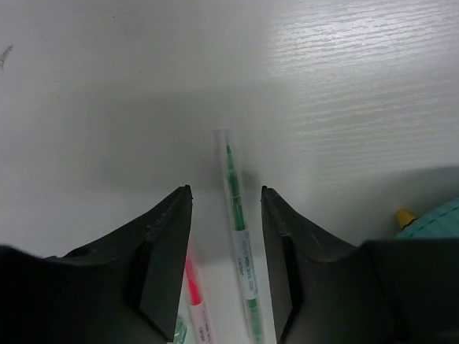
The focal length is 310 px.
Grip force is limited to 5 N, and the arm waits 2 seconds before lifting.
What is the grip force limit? The grip force limit is 5 N.
Looking at the image, does the pink pen at pixel (195, 297) sit to the right of the end effector? Nope
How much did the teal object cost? Can't tell from the photo.
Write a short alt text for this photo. Gripper fingers above slim, colourful pen-like items on a pale surface.
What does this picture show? A black two-fingered gripper is over a pale surface with slim patterned pen-like objects in green and pink, and a teal object sits at the right edge.
